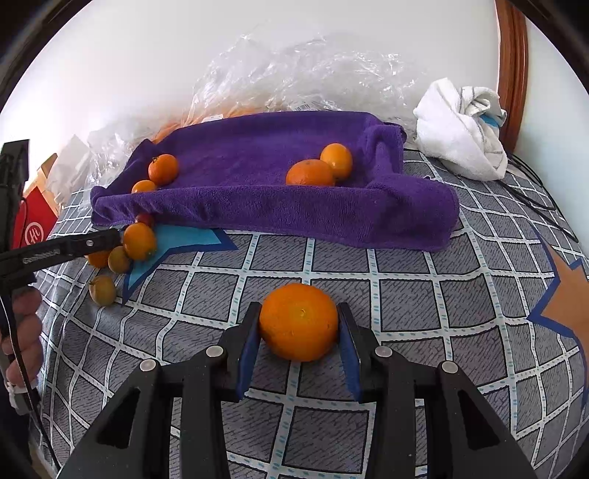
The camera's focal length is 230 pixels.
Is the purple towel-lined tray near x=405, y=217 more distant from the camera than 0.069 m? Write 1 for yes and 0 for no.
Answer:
1
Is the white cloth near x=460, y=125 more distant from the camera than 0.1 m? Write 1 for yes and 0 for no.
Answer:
1
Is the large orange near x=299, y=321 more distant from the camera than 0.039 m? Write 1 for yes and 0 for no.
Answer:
1
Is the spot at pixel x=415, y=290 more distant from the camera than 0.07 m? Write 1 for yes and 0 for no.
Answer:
1
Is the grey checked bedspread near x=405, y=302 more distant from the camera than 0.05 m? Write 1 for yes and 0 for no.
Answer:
1
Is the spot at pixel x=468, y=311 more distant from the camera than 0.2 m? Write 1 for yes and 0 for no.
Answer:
0
